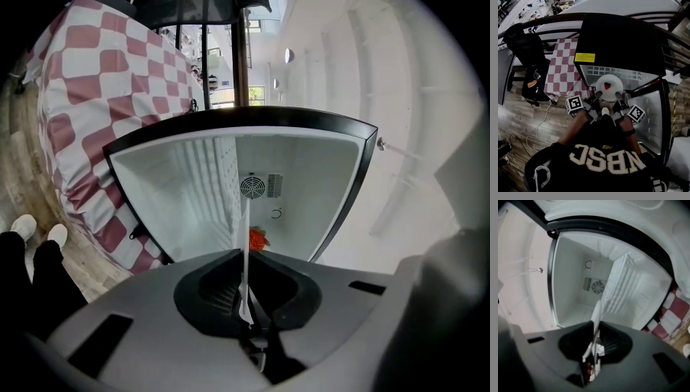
Distance of pixel [334, 231] from the lens? (in meters) Tell me briefly.
Pixel [334, 231] has a depth from the camera of 0.181 m.

How far from the camera would you say the plate seen at [246, 253] is? (in meters) Tell me briefly.
The estimated depth of the plate seen at [246, 253] from the camera is 0.097 m.

Out of pixel [166, 253] and pixel [181, 138], which is closer in? Tell me briefly.
Between pixel [166, 253] and pixel [181, 138], the one that comes first in depth is pixel [181, 138].

Could you estimate how far pixel [276, 192] is from the camera? (in meters) Tell me briefly.
Pixel [276, 192] appears at a camera distance of 0.384 m.

camera distance: pixel [174, 153] less than pixel [321, 238]? True or false?
false

